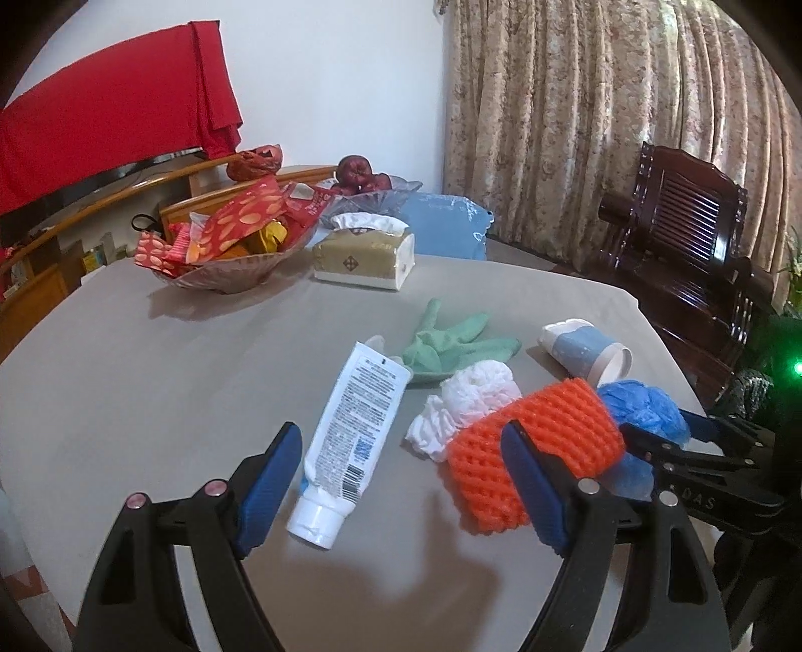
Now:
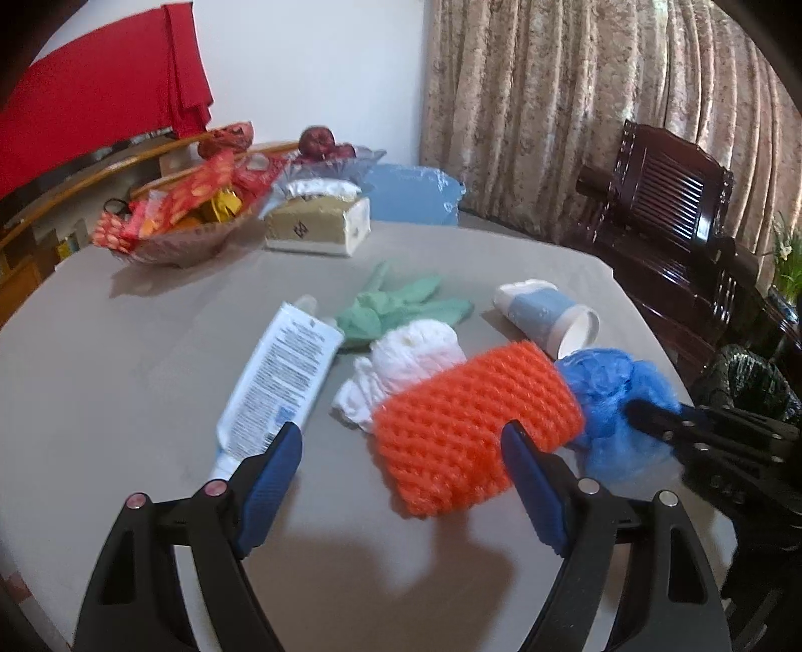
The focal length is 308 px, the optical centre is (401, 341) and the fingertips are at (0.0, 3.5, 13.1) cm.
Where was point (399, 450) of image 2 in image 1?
[472, 476]
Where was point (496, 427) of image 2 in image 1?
[555, 454]
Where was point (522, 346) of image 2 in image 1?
[575, 383]
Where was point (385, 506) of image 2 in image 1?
[456, 525]
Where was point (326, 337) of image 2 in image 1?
[396, 374]
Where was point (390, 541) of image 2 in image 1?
[460, 556]
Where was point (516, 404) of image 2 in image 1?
[570, 435]
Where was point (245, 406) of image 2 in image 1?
[328, 441]
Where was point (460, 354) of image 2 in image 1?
[517, 390]
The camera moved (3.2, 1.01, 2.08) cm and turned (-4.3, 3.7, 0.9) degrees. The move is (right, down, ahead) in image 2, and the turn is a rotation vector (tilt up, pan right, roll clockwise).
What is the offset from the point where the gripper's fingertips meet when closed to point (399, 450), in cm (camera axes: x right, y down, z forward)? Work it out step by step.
Match in image 1: (472, 476)
Lens distortion: too large to triangulate
Estimated depth ≈ 14.6 cm
Right of the camera ≈ -0.1 cm
Down from the camera ≈ 5.4 cm
From the fingertips = (right, down, depth) − fingertips = (-0.1, 5.4, 14.6) − (0.0, 3.5, 13.1) = (-0.1, 1.9, 1.5) cm
Would the fingertips close on that exact spot? no
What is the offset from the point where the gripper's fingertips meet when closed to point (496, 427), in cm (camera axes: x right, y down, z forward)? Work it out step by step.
Match in image 1: (555, 454)
Lens distortion: too large to triangulate
Estimated depth ≈ 13.6 cm
Right of the camera ≈ 4.5 cm
Down from the camera ≈ 4.0 cm
From the fingertips = (right, down, depth) − fingertips = (4.5, 4.0, 13.6) − (0.0, 3.5, 13.1) = (4.5, 0.5, 0.5) cm
Would the fingertips close on that exact spot? maybe
